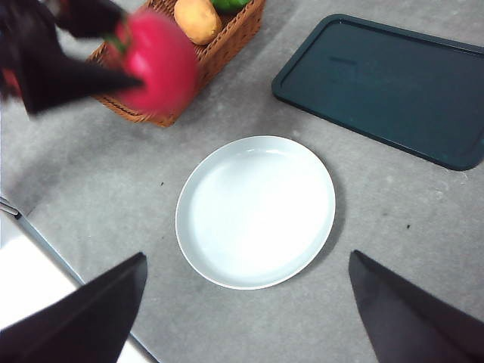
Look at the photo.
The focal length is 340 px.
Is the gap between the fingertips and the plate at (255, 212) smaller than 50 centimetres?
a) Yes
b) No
a) Yes
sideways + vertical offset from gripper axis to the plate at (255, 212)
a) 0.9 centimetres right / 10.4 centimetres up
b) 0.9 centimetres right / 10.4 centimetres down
b) 0.9 centimetres right / 10.4 centimetres down
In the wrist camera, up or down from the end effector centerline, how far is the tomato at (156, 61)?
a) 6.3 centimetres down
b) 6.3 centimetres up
b) 6.3 centimetres up
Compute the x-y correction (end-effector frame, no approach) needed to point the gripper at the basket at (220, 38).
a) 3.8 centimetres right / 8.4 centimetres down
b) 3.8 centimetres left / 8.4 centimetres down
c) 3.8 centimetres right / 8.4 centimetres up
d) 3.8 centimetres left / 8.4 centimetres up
d) 3.8 centimetres left / 8.4 centimetres up
